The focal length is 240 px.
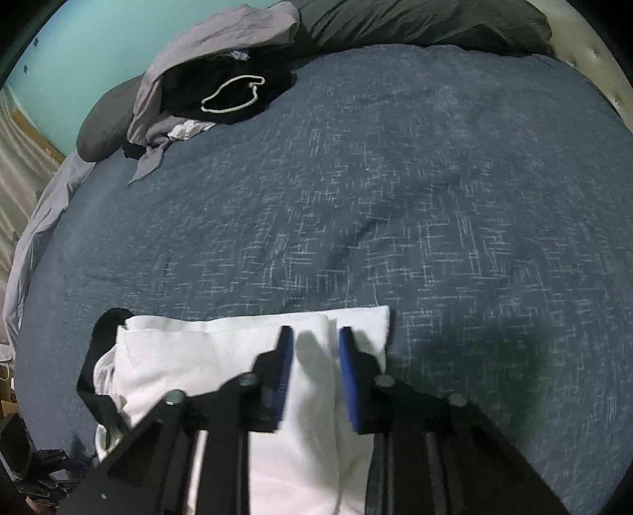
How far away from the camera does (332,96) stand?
0.957ft

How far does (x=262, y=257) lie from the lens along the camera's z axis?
0.607ft

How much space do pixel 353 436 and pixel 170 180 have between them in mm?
397

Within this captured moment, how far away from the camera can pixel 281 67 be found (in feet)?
1.21

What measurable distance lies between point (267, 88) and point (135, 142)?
0.32 meters

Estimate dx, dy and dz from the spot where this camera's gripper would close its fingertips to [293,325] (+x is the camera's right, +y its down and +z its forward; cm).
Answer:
(-1.4, -0.3, 1.5)

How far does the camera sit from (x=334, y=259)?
0.17 m

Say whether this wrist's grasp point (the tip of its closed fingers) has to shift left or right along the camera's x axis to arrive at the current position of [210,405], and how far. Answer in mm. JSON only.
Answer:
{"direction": "left", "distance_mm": 37}

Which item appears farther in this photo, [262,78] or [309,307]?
[262,78]

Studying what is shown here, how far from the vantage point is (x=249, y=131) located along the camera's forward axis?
305 mm

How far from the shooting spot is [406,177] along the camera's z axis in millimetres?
182

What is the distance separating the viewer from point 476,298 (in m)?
0.12

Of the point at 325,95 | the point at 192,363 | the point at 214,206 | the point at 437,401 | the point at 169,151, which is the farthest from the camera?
the point at 169,151

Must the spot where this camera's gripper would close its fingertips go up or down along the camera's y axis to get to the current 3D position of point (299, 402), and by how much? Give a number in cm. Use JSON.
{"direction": "down", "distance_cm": 3.4}

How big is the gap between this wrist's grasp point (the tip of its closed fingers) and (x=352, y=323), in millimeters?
23

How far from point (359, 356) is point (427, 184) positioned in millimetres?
149

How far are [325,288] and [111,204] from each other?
0.51 metres

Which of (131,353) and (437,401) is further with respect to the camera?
(131,353)

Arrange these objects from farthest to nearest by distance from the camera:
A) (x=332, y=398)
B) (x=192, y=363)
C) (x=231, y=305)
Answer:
(x=231, y=305) > (x=192, y=363) > (x=332, y=398)

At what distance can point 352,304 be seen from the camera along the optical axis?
147mm

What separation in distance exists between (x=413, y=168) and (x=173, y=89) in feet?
1.66

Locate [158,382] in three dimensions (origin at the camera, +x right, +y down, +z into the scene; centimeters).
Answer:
(-11.9, 8.6, 14.2)

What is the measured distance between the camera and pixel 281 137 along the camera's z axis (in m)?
0.27

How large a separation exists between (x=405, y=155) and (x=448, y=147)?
48 millimetres

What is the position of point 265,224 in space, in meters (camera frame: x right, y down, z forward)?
(-0.042, -0.038, 0.201)

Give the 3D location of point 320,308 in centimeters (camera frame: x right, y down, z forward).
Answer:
(0.4, 2.5, 15.2)

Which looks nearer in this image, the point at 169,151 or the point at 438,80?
the point at 438,80
